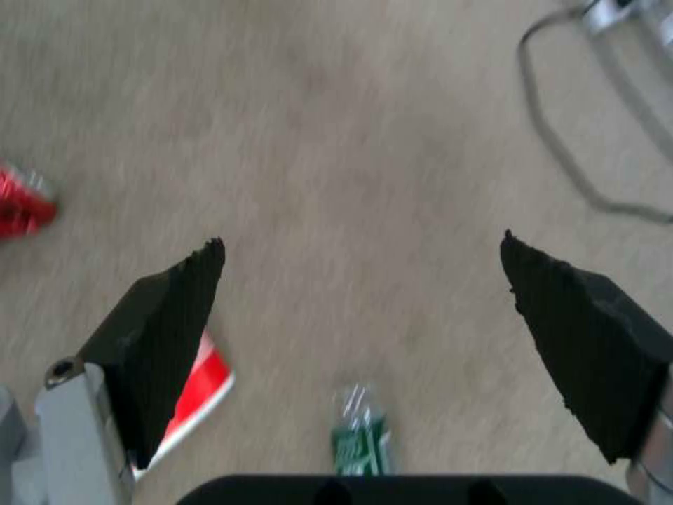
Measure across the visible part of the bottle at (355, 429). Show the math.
Actual size ~ 5.4 cm
Edge pixels: (331, 429), (388, 429)
Size in the image = 388 - 331 = 57 px
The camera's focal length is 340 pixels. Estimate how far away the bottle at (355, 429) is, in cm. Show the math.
Distance from the camera = focal length * actual size / size in the image = 340 * 5.4 / 57 = 32.2 cm
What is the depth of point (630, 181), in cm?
55.2
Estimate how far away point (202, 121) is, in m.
0.424
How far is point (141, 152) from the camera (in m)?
0.397
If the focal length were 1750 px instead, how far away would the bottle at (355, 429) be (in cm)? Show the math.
Distance from the camera = focal length * actual size / size in the image = 1750 * 5.4 / 57 = 165.8 cm
